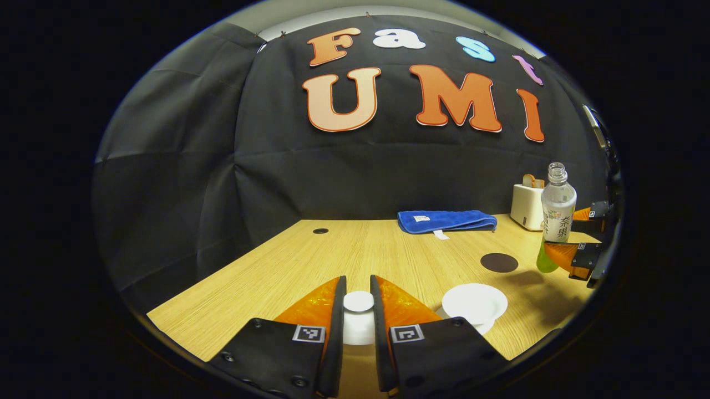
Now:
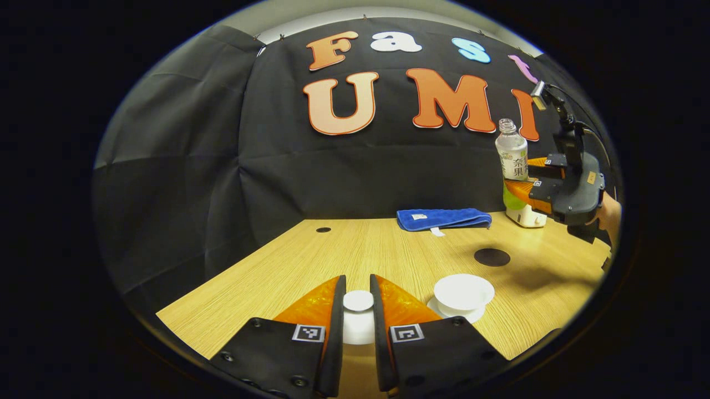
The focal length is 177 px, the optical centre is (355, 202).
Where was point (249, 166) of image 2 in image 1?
[245, 163]
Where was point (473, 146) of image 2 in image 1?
[478, 145]
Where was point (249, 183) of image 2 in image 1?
[244, 181]
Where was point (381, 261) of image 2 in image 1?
[381, 264]
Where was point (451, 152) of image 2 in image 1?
[455, 151]
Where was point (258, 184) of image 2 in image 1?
[254, 182]
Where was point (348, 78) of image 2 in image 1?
[349, 74]
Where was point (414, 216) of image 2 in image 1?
[416, 218]
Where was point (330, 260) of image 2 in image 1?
[327, 264]
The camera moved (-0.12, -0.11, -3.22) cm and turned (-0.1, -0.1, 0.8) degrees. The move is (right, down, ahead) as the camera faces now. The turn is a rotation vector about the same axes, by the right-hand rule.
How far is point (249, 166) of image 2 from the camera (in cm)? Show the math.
Same point in image 1: (245, 163)
Lens distortion: too large to triangulate
Depth by eye ≈ 64.6 cm
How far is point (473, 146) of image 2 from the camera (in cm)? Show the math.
Same point in image 1: (478, 145)
Lens distortion: too large to triangulate
Depth by eye ≈ 55.0 cm
